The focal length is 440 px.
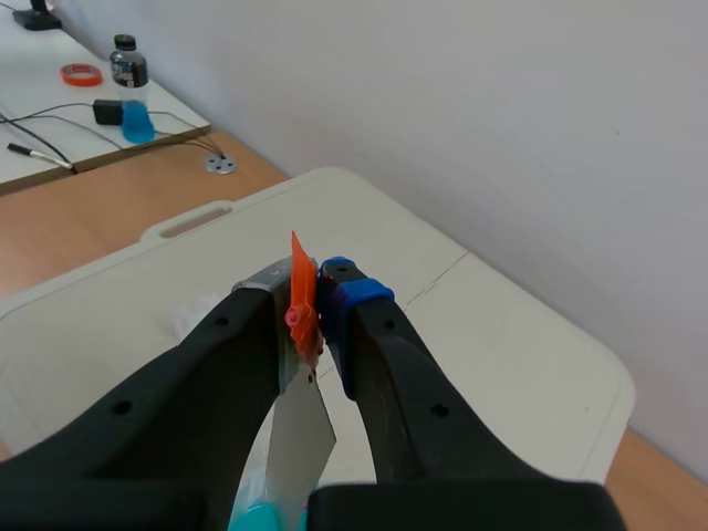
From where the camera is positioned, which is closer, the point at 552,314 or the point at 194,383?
the point at 194,383

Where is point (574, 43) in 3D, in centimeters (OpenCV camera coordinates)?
(27.0, -27.7, 53.9)

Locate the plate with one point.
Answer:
[295, 443]

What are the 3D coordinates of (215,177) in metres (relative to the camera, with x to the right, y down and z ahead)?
(-0.325, -0.192, 0.968)

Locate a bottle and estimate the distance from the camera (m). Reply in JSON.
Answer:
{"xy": [129, 89], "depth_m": 0.905}

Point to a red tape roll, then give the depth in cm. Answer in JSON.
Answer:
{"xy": [81, 74], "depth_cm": 110.4}

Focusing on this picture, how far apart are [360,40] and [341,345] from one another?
2.443ft

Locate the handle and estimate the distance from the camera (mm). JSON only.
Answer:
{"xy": [302, 314], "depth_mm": 112}

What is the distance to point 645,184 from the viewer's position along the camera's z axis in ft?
1.831

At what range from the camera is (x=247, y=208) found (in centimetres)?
59.3

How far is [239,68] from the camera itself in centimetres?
96.2

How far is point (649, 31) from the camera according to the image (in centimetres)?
48.7

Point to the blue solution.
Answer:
[270, 514]

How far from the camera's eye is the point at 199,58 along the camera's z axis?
1.036m

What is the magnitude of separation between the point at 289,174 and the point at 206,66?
333 mm

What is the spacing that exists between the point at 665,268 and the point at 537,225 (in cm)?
18.2

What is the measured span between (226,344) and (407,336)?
3.6 centimetres

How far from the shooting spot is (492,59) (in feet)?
2.001

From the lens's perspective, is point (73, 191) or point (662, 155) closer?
point (662, 155)

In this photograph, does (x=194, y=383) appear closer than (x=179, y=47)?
Yes

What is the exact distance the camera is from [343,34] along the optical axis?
2.459 feet

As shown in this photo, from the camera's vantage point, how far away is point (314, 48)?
803mm
